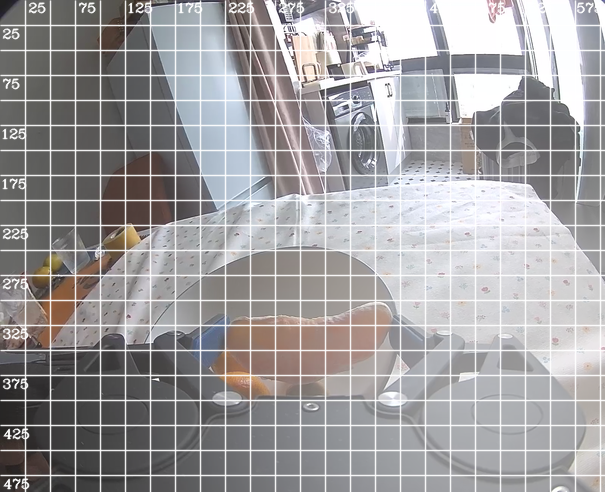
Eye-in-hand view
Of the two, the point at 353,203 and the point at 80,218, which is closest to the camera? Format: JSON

{"estimate": "point at 353,203"}

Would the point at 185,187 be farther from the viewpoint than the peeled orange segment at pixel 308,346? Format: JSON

{"estimate": true}

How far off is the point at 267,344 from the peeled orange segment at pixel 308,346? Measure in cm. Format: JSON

{"estimate_cm": 1.7}

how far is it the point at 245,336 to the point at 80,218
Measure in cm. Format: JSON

{"estimate_cm": 135.9}

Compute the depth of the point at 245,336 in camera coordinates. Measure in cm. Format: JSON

{"estimate_cm": 11.5}

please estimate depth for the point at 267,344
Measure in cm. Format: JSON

{"estimate_cm": 11.3}

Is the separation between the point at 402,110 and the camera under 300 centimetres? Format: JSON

{"estimate": true}

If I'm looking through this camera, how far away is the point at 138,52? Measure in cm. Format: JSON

{"estimate_cm": 71.1}

